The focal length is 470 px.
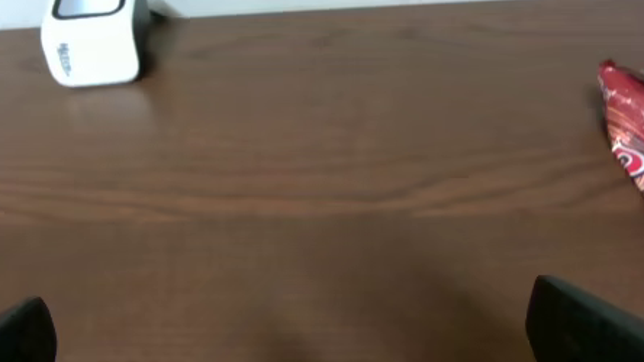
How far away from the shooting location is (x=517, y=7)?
21.51 inches

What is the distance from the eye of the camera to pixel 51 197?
0.323 metres

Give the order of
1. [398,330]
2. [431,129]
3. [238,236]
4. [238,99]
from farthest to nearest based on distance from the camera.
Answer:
[238,99] → [431,129] → [238,236] → [398,330]

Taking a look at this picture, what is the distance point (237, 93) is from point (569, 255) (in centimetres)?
28.7

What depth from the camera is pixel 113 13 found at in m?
0.408

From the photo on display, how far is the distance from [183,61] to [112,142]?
5.53 inches

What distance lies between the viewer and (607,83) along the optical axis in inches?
14.27

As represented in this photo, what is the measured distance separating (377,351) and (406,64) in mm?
298

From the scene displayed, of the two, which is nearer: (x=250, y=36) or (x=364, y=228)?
(x=364, y=228)

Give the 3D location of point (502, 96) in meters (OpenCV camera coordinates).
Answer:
(0.152, -0.072, 0.410)

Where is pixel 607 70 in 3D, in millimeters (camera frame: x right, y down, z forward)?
(211, -83, 365)

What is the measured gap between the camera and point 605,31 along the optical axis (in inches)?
19.41

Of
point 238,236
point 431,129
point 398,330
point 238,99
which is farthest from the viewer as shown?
point 238,99

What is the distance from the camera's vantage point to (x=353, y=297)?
262mm

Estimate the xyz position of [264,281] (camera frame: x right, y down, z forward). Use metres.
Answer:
(-0.033, 0.057, 0.269)

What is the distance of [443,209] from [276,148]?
131 mm

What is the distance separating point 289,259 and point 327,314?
0.043 m

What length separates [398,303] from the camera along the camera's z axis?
25.8 centimetres

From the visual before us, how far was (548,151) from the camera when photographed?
353mm

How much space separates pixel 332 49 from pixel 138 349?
0.346 metres

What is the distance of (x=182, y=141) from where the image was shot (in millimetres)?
371

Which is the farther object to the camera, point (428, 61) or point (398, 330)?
point (428, 61)

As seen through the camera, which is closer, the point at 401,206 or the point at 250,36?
the point at 401,206
